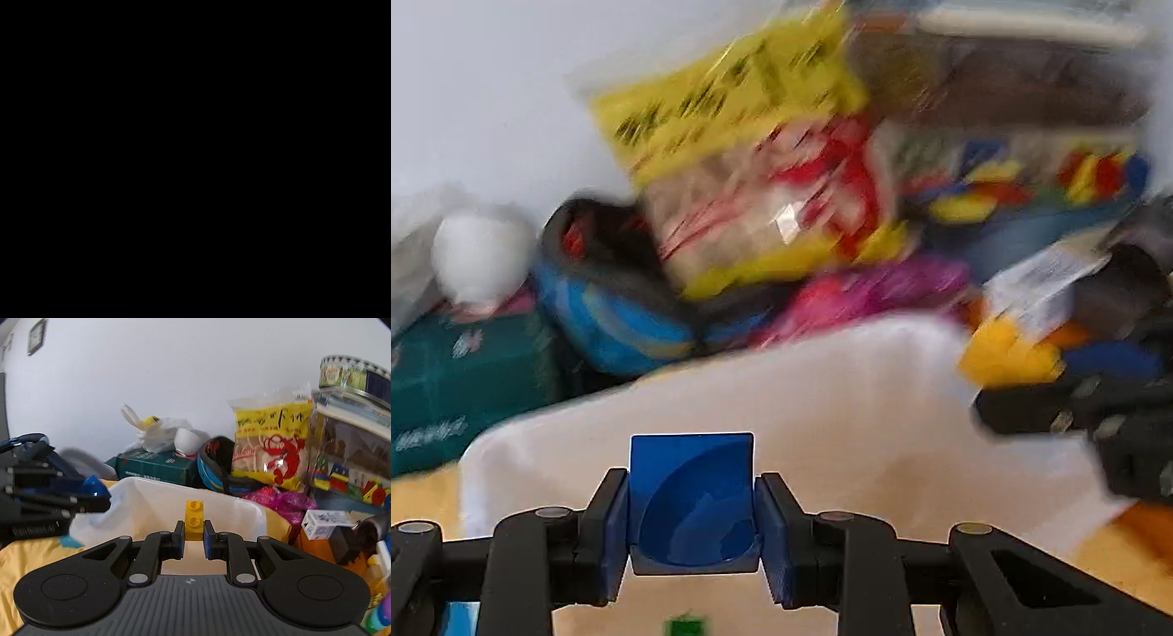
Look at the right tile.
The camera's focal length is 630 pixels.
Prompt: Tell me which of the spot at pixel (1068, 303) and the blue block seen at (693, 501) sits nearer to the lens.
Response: The blue block seen at (693, 501) sits closer.

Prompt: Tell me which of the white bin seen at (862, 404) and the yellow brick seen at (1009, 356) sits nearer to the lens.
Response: The yellow brick sits closer.

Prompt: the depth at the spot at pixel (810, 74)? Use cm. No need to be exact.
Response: I'd estimate 54 centimetres.

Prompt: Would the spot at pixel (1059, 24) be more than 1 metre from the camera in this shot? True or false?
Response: False

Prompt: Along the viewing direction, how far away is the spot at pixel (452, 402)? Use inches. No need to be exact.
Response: Maybe 17 inches.

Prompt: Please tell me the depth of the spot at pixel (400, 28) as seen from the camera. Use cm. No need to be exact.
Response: Estimated at 46 centimetres.

